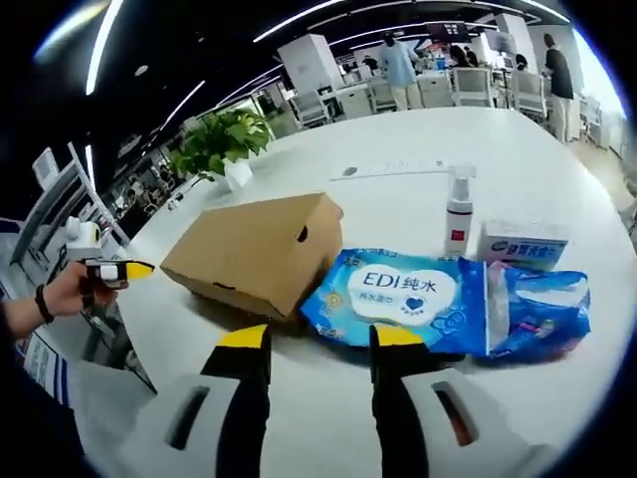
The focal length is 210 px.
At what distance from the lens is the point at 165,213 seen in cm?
107.6

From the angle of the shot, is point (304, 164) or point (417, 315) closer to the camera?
point (417, 315)

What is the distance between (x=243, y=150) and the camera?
63.0 cm

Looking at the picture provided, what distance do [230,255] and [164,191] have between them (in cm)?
610.4

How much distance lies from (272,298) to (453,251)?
7.70 inches

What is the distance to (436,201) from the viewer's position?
0.998 feet

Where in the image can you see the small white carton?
[522,242]

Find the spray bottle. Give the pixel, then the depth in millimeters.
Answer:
[459, 214], 167 millimeters

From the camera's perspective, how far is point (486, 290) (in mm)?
138

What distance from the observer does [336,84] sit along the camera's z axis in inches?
166.81

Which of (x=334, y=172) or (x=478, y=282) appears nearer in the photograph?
(x=478, y=282)

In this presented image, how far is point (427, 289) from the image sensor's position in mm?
172

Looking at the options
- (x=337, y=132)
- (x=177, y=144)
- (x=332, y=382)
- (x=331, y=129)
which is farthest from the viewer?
(x=177, y=144)

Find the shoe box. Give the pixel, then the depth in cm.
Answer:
(261,251), 21.6 cm

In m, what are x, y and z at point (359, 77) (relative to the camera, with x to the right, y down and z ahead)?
(0.981, -3.835, 3.971)

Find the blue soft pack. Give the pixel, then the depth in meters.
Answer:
[418, 299], 0.166 meters

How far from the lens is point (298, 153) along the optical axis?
75.1cm

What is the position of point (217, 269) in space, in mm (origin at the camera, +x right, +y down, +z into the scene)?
(-119, 40, 224)

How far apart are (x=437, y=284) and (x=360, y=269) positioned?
0.09 m

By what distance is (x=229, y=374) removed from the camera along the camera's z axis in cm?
6.1

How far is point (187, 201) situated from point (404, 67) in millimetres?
2488
